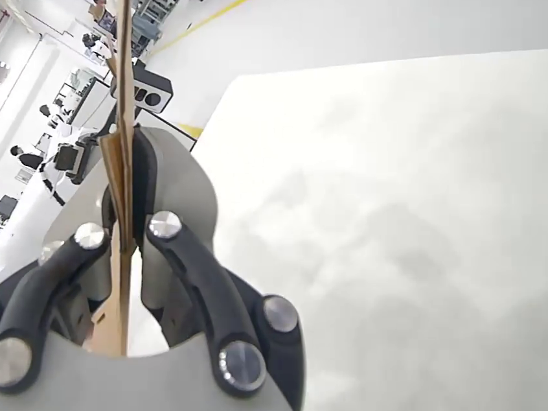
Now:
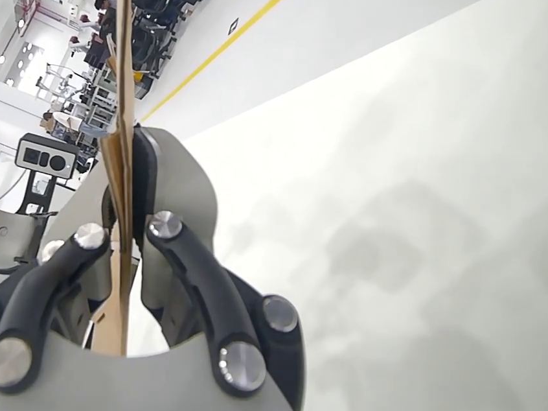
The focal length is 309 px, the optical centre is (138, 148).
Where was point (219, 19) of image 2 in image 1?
out of view
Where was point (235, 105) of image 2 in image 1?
[303, 33]
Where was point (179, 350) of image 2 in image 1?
on the gripper
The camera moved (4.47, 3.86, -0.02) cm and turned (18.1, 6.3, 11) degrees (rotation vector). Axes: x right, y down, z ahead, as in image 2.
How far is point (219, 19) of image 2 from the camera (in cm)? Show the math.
Same point in image 1: out of view, so can't triangulate
Estimated depth ≈ 297.9 cm
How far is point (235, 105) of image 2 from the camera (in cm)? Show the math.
Same point in image 1: (303, 33)
Lens distortion: too large to triangulate
Estimated depth ≈ 195.5 cm
